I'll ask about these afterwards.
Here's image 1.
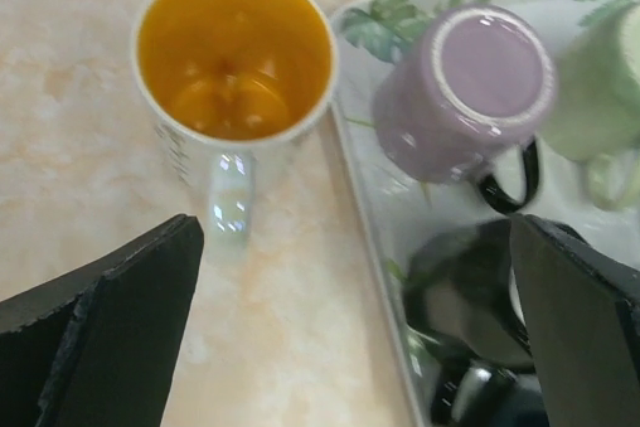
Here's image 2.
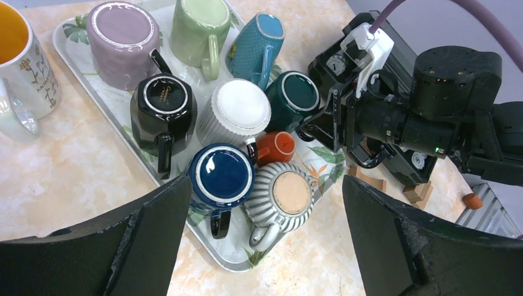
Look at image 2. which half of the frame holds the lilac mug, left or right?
Left.

